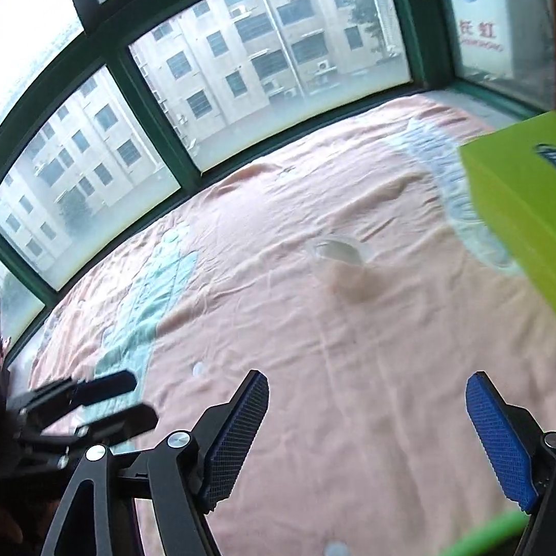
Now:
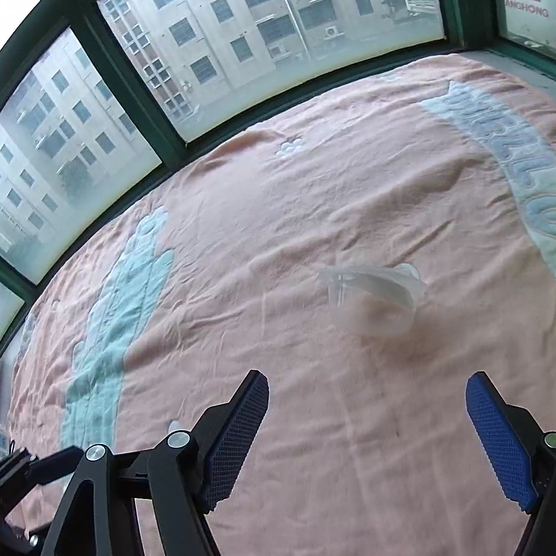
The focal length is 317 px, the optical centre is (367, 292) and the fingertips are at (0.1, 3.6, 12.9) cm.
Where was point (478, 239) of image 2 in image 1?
[412, 226]
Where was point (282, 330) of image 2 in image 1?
[281, 291]
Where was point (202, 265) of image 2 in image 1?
[222, 259]
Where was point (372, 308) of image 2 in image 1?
[340, 271]
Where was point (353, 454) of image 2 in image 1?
[326, 357]
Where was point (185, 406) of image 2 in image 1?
[208, 350]
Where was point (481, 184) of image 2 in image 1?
[419, 192]
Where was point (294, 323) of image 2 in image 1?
[290, 285]
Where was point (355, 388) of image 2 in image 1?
[328, 318]
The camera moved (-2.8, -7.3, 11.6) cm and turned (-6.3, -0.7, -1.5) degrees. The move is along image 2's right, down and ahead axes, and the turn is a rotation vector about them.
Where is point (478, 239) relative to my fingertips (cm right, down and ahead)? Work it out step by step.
Same point in image 1: (412, 226)
Lens distortion: too large to triangulate
Estimated depth ≈ 23.6 cm
Right of the camera ≈ 8.7 cm
Down from the camera ≈ -4.2 cm
Offset = (right, down, depth) - fingertips = (8.7, -4.2, 23.6) - (0.1, 3.6, 12.9) = (8.6, -7.8, 10.7) cm
Is that point where the fingertips would close? no
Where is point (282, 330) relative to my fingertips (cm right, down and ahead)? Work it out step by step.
Same point in image 1: (281, 291)
Lens distortion: small
With the camera's turn undone = (281, 291) rotated by (6.3, 0.7, 1.5) degrees = (285, 254)
Parallax in y = 254 - 330 = -76 px
Pixels from centre = 254 - 292 = -38 px
Depth = (focal length · move down - pixels from centre · move ahead) / parallax = (317 · (-7.3) - (-38) · 11.6) / (-76) = (-2314.1 - (-440.8)) / (-76) = -1873.3 / (-76) = 24.6 cm
Right of the camera ≈ -6.8 cm
Down from the camera ≈ 3.1 cm
Offset = (right, down, depth) - fingertips = (-6.8, 3.1, 24.6) - (0.1, 3.6, 12.9) = (-6.9, -0.5, 11.7) cm
Is that point where the fingertips would close? no
